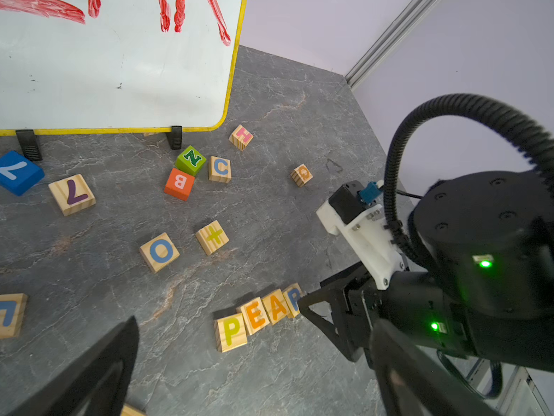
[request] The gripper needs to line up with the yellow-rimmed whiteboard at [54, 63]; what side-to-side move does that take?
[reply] Left 18.1 centimeters
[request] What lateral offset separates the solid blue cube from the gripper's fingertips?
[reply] Left 22.4 centimeters
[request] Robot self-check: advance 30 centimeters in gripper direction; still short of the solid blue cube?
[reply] No
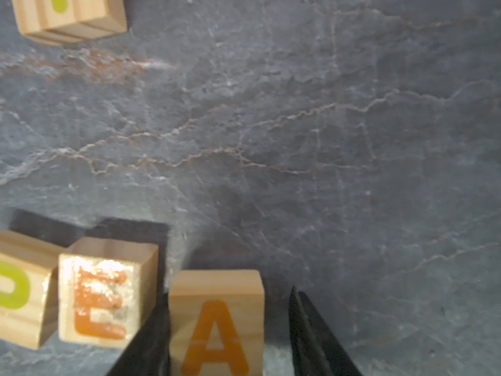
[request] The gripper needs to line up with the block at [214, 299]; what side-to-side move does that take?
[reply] Left 0.5 centimeters
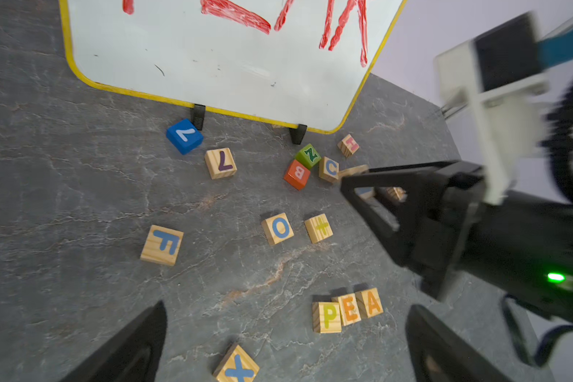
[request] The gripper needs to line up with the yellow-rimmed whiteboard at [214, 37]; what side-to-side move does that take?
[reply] Left 7.1 centimeters
